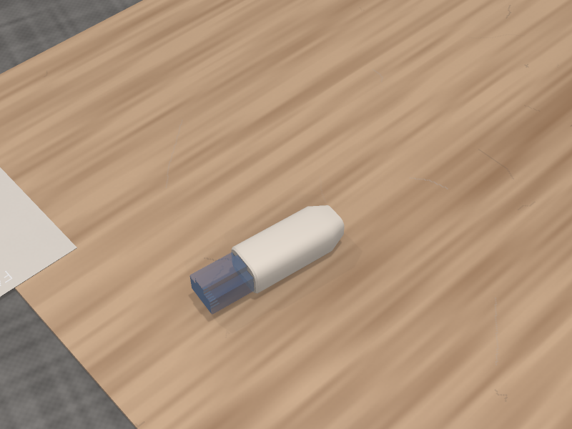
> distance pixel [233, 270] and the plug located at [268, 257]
1.1 cm
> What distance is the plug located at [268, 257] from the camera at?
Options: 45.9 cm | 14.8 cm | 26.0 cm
26.0 cm
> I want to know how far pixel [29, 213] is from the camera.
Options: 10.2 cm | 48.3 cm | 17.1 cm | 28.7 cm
28.7 cm
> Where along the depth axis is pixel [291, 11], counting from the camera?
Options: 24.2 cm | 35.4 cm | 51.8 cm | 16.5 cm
35.4 cm
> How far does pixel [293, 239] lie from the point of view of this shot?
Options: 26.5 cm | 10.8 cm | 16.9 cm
26.5 cm
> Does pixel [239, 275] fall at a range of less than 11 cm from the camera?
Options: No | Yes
No
